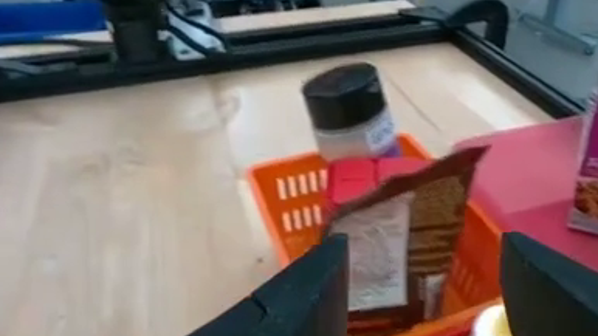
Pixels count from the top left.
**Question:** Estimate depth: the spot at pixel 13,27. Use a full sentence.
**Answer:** Looking through the camera, the spot at pixel 13,27 is about 2167 mm away.

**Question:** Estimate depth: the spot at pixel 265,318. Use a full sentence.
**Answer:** Looking through the camera, the spot at pixel 265,318 is about 69 mm away.

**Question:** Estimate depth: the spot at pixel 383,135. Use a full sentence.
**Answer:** Looking through the camera, the spot at pixel 383,135 is about 275 mm away.

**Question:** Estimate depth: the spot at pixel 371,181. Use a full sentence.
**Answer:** Looking through the camera, the spot at pixel 371,181 is about 250 mm away.

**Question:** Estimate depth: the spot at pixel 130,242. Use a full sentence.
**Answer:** Looking through the camera, the spot at pixel 130,242 is about 354 mm away.

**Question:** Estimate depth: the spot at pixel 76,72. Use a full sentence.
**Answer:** Looking through the camera, the spot at pixel 76,72 is about 544 mm away.

